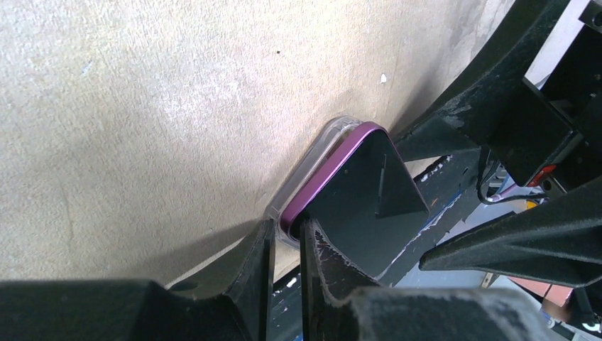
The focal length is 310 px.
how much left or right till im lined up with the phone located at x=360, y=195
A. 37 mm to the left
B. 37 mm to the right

B.

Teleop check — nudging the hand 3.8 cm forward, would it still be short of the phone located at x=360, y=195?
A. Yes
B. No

B.

